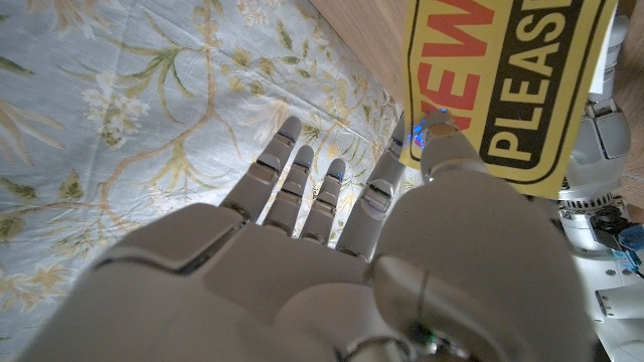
Could you check which is nearer to the camera, the spot at (350, 94) or the spot at (216, 83)? -> spot at (216, 83)
Where along the depth axis is the spot at (109, 17), counting from the camera? [inches] Just the number. -> 11.8
the depth at the spot at (284, 36)? [inches] Just the number. -> 17.0
